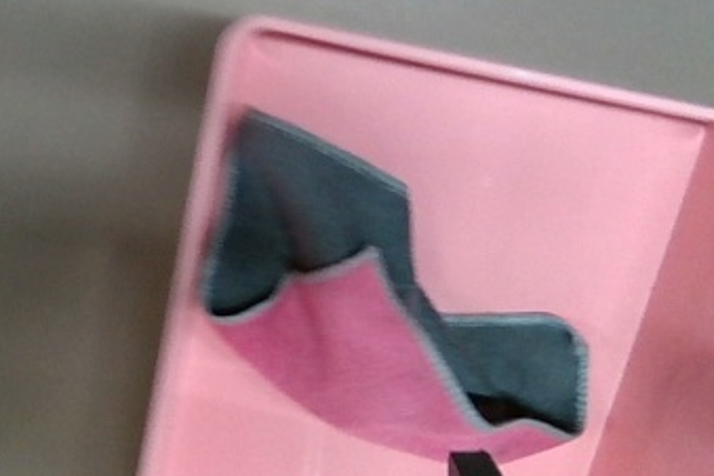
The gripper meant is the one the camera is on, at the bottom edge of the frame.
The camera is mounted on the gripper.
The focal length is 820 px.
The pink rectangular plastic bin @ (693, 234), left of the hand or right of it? right
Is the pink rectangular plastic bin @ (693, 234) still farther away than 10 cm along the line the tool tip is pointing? yes
